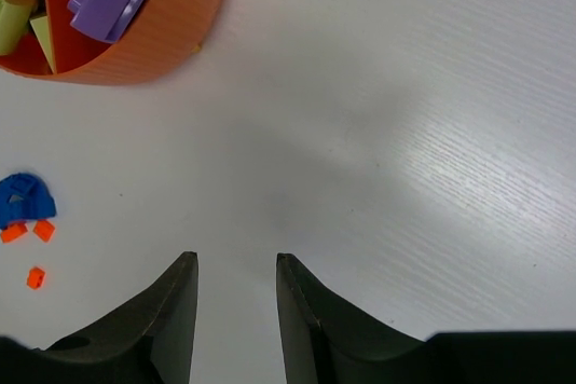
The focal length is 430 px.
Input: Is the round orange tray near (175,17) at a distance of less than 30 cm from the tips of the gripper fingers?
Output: yes
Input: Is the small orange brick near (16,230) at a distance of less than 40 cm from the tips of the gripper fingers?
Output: yes
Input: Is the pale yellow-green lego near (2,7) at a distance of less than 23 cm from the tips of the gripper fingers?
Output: yes
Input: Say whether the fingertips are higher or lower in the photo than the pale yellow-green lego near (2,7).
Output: lower
